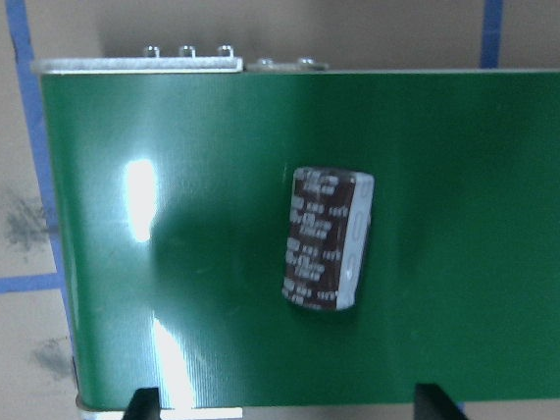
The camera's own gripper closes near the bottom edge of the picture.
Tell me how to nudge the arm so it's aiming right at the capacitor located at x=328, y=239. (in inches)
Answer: Right: 0.8 inches and up: 2.1 inches.
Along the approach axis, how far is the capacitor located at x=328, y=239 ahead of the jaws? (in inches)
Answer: 1.2 inches.
